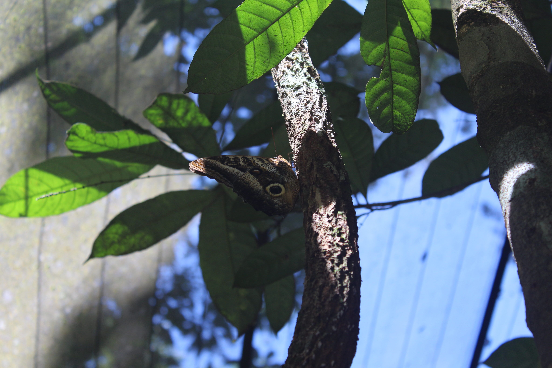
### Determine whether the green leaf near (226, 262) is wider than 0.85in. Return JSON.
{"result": true}

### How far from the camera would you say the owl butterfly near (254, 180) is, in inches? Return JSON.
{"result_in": 11.3}

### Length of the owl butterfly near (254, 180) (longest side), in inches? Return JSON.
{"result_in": 2.8}

